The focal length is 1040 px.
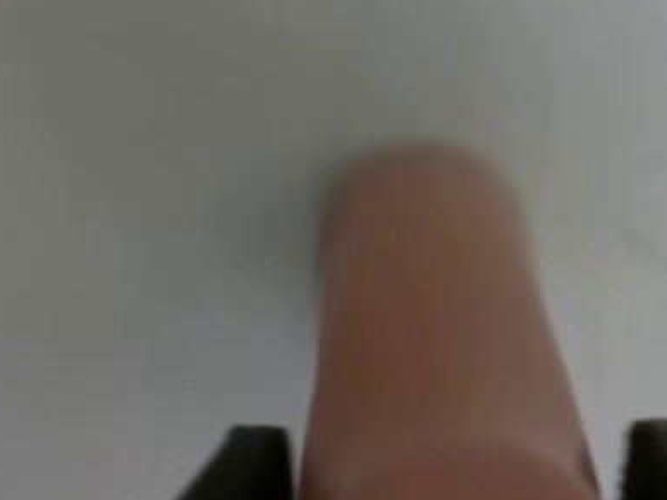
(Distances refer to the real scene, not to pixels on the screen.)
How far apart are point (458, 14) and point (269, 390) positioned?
0.06 metres

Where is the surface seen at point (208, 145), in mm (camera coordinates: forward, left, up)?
(136, 16, 14)

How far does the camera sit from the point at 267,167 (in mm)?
137

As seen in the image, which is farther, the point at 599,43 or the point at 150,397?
the point at 150,397

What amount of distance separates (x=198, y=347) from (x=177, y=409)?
0.42 inches

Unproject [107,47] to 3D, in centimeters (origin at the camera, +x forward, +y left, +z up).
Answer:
(13.1, 2.8, 2.5)

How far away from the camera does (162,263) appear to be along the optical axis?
0.470ft

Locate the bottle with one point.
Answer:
(423, 287)

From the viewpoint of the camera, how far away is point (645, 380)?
150 millimetres

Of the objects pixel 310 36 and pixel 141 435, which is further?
pixel 141 435

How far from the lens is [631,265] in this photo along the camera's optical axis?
5.64 inches

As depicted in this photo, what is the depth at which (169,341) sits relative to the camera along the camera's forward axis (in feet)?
0.48

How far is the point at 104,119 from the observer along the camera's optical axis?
135 millimetres

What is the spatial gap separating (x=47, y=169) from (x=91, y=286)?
17mm

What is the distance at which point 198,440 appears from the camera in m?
0.15

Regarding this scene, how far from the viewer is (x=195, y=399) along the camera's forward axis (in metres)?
0.15
